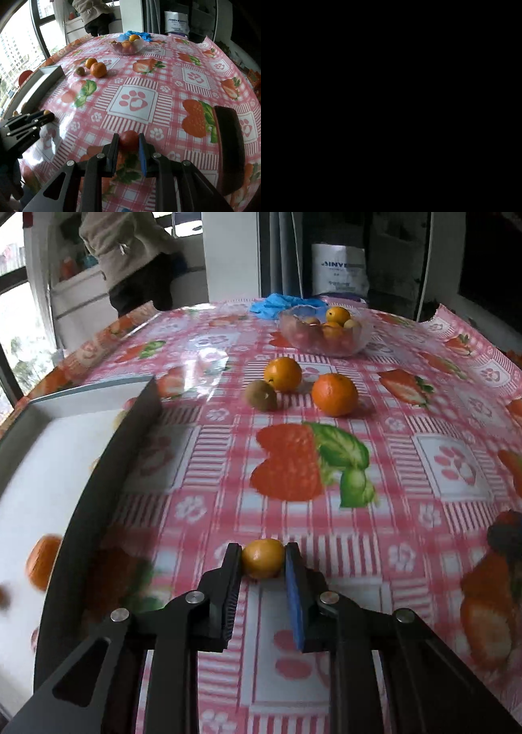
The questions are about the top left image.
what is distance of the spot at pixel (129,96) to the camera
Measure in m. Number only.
0.173
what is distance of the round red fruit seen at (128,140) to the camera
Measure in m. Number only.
0.107
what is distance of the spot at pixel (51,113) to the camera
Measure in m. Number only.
0.155
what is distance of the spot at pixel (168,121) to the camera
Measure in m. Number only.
0.139
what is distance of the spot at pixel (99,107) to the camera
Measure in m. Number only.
0.166
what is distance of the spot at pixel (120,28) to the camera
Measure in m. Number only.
1.003
